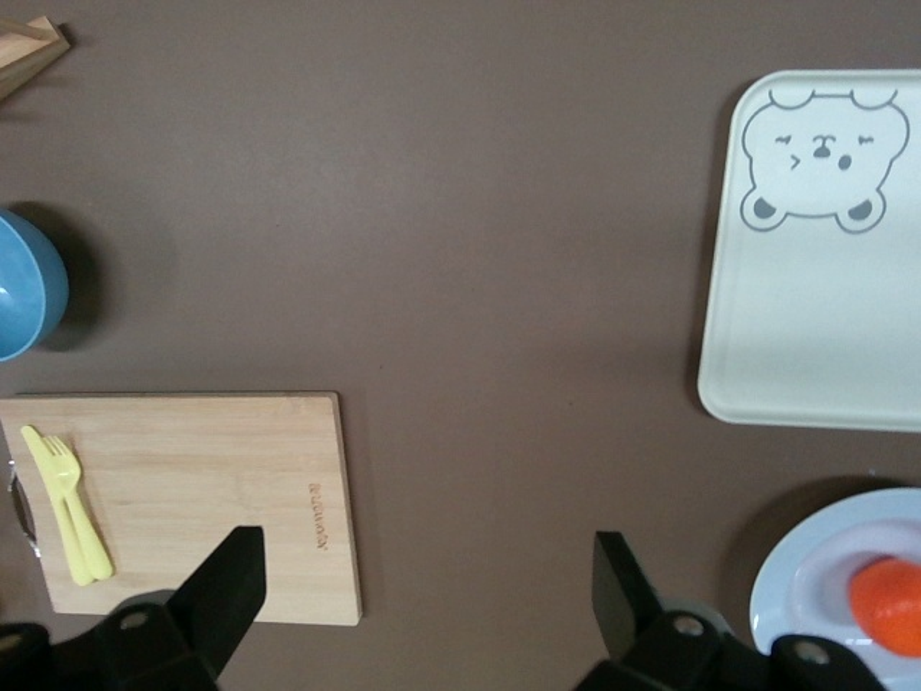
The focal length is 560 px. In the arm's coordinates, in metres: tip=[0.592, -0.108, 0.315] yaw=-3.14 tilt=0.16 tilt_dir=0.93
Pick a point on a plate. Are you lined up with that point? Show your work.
Plate: pixel (813, 310)
Going straight down, the gripper lands at: (490, 342)
Error right in the picture ≈ 0.257 m
Error up in the picture ≈ 0.028 m
Picture right, in the arm's axes = (cos(yaw), sin(yaw)) = (cos(-3.14), sin(-3.14)) = (-1.000, -0.002)
Picture up, in the arm's axes = (-sin(yaw), cos(yaw)) = (0.002, -1.000)
Move = error right · picture right + error up · picture up = 0.257 · (-1.000, -0.002) + 0.028 · (0.002, -1.000) = (-0.257, -0.029) m
Target = tip + move = (0.592, -0.108) + (-0.257, -0.029) = (0.335, -0.137) m
Length of the move = √((-0.257)² + (-0.029)²) = 0.259 m
Lined up (within 0.02 m)? 0.259 ≥ 0.02, so no
